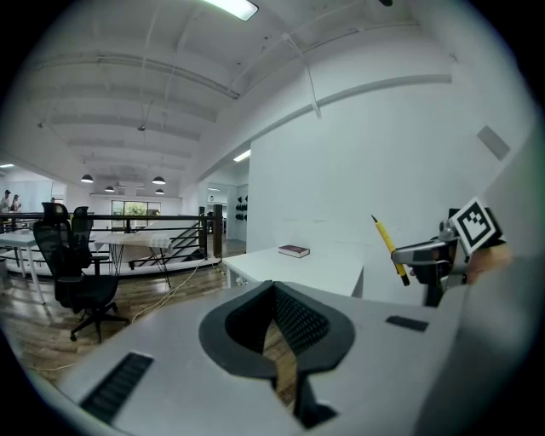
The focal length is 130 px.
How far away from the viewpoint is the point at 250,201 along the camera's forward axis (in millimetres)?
1674

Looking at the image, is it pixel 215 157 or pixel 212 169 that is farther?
pixel 212 169

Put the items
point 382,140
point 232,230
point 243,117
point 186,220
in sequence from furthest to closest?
point 232,230 > point 186,220 > point 243,117 > point 382,140

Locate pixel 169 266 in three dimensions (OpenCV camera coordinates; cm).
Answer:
(-195.3, 92.9, 197.1)

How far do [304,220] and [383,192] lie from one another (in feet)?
2.16

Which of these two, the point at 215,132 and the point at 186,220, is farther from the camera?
the point at 215,132

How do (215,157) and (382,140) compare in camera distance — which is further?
(215,157)

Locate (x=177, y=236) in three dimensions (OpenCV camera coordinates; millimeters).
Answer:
(-1874, 379, 2206)

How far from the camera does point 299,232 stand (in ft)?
3.81

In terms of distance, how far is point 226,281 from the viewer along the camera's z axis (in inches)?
76.27

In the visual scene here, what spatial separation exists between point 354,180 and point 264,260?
35.03 inches

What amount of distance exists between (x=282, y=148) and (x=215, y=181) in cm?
452.6

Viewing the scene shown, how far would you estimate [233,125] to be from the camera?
205.5 cm

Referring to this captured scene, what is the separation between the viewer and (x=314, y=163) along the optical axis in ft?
3.46

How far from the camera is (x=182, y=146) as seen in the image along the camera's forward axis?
404.2 centimetres

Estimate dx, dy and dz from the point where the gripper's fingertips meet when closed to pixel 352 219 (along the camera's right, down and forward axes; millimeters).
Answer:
(574, -39, 739)

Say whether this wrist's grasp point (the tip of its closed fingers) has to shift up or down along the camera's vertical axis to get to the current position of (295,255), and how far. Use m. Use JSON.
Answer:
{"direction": "down", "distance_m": 0.247}

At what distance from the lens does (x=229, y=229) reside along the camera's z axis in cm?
566.0

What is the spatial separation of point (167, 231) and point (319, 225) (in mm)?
2593

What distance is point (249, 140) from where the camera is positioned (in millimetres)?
1694

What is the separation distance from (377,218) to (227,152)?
238.1 centimetres

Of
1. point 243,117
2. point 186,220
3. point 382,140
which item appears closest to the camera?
point 382,140

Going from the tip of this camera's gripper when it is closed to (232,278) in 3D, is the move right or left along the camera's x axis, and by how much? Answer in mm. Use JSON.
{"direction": "left", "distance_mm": 318}

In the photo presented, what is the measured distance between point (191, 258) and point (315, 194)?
2916mm

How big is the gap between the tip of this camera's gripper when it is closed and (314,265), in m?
0.81

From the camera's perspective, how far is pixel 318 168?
40.70 inches

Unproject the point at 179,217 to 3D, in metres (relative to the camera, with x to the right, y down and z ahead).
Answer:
(-1.726, 0.006, 2.094)
